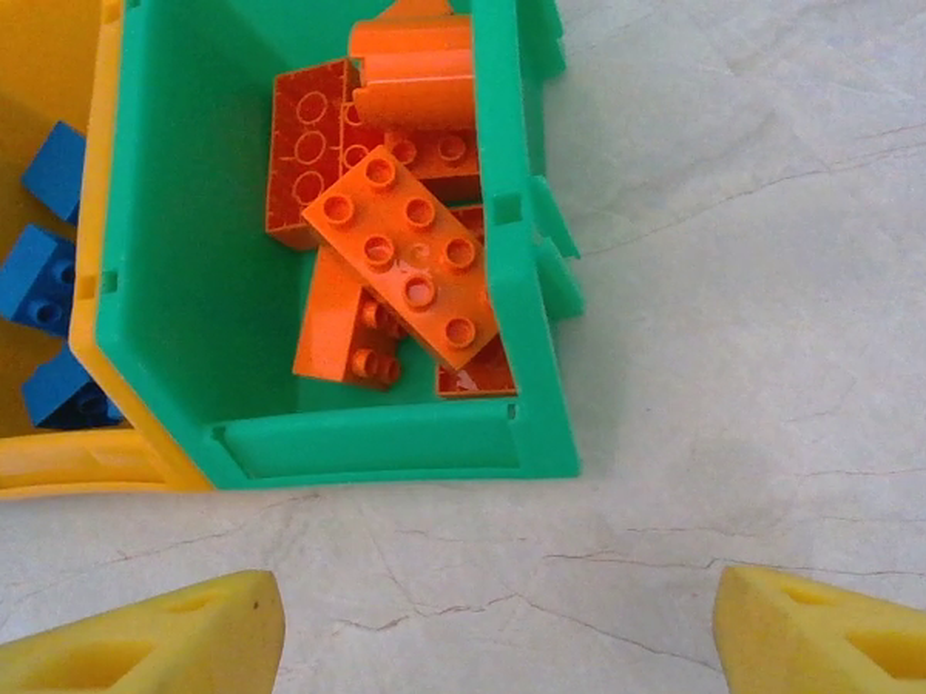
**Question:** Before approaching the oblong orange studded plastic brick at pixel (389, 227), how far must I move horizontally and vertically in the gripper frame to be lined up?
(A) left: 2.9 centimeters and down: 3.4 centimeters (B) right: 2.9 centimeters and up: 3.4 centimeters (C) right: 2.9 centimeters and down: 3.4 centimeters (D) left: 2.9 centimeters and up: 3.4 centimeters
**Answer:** D

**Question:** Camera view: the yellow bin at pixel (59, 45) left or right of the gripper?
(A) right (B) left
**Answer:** B

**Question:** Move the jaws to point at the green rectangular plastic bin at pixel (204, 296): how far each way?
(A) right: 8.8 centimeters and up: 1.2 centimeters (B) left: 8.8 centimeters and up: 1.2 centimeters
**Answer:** B

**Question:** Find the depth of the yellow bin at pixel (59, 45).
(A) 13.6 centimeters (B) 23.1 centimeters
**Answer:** B

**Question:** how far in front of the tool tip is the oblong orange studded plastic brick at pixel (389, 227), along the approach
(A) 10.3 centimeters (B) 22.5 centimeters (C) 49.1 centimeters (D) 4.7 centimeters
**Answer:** A

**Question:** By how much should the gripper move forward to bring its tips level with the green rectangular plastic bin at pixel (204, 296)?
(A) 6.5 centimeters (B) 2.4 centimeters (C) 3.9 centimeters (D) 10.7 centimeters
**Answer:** D

